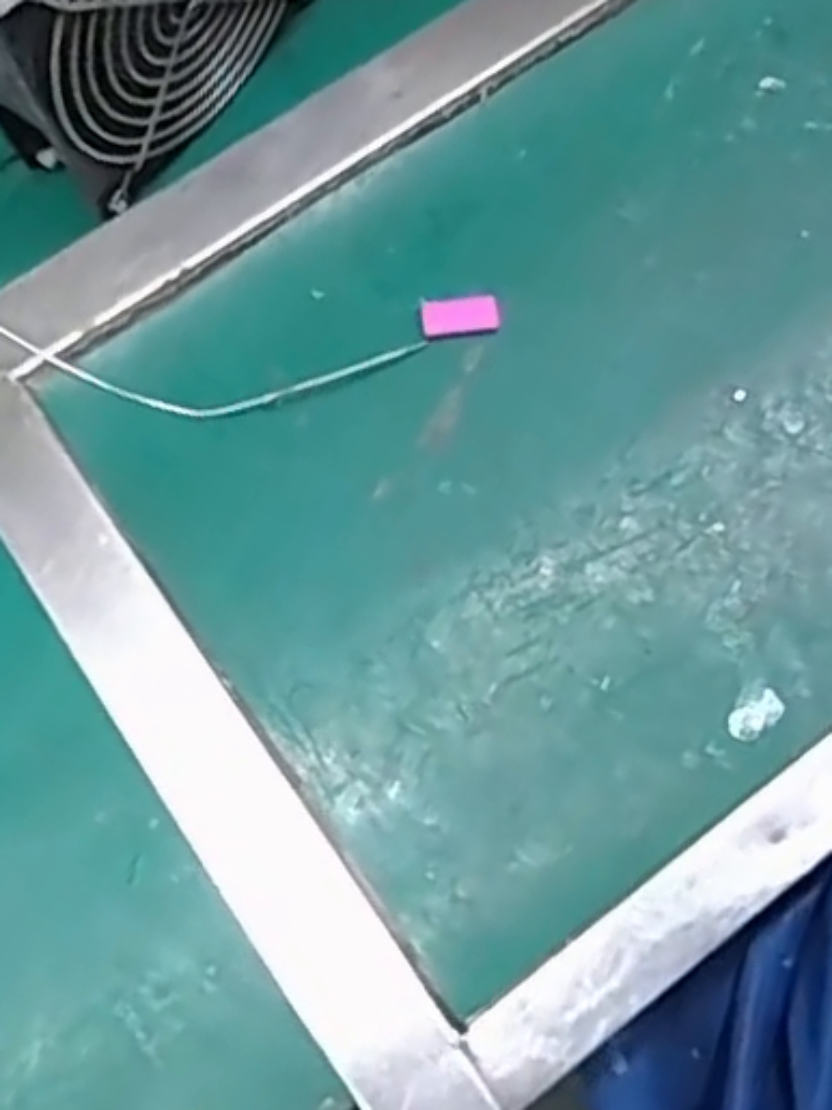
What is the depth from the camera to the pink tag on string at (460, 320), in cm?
40.2
